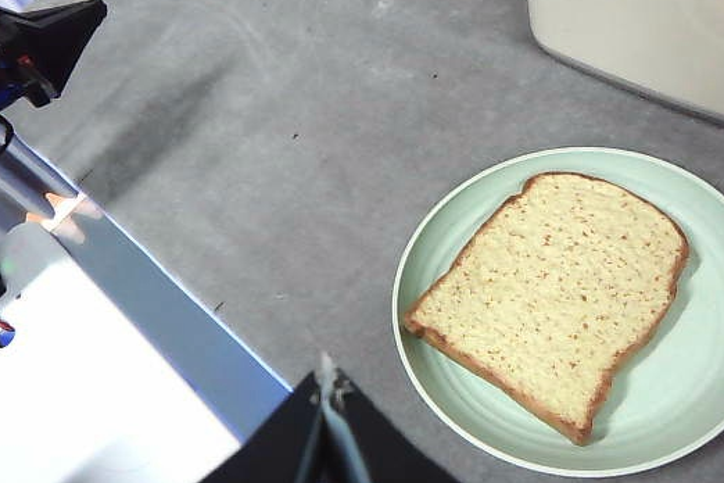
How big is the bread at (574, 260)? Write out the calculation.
Real span ~ 14.0 cm
Opposite edges: (492, 382), (623, 189)
Apparent span = sqrt((623 - 492)**2 + (382 - 189)**2) = 233 px
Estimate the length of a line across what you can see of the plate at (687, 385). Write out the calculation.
Real span ~ 19.3 cm
Opposite edges: (576, 147), (576, 475)
Apparent span = 475 - 147 = 328 px
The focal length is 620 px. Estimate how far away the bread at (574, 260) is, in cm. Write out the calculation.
Depth = focal length * real span / apparent span = 620 * 14.0 / 233 = 37.3 cm
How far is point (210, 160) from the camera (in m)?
0.533
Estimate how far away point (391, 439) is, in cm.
9.8
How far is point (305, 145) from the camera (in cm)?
50.2
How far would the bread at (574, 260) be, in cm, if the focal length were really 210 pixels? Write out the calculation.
Depth = focal length * real span / apparent span = 210 * 14.0 / 233 = 12.6 cm
